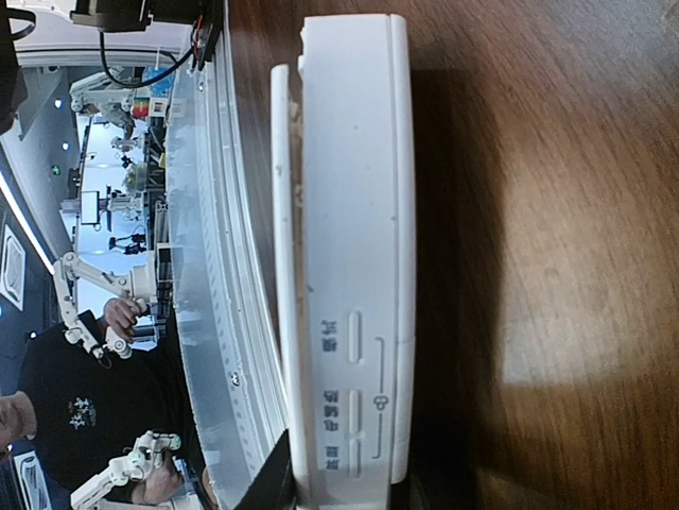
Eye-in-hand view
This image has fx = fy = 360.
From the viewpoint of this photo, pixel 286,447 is 7.8 centimetres away.
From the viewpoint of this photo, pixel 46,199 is 275.9 centimetres away.
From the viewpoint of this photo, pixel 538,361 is 6.1 centimetres away.
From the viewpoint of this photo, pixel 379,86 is 6.3 centimetres away.
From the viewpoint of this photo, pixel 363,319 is 6.4 centimetres away.
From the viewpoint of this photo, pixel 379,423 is 6.6 centimetres away.
